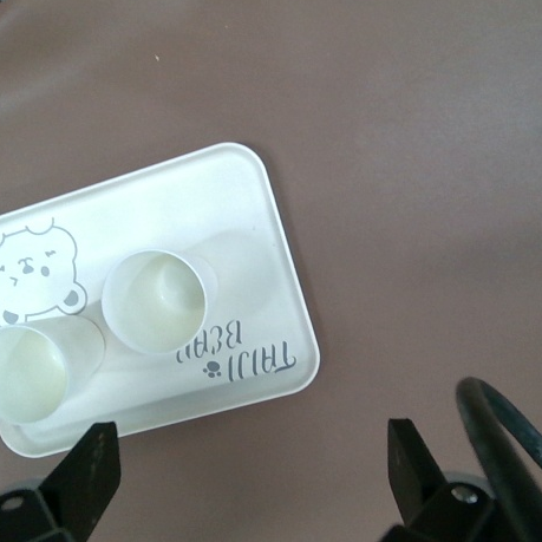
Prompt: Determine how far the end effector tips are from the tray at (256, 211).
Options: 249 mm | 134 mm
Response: 249 mm

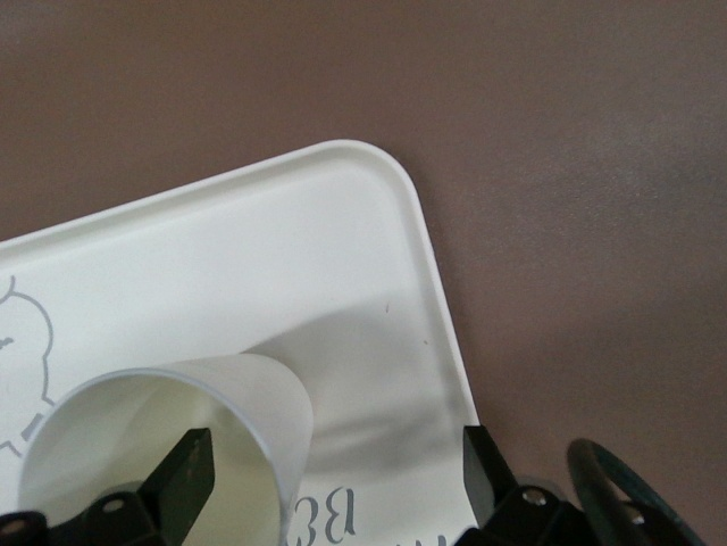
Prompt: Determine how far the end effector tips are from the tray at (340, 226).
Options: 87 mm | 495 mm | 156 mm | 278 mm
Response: 87 mm

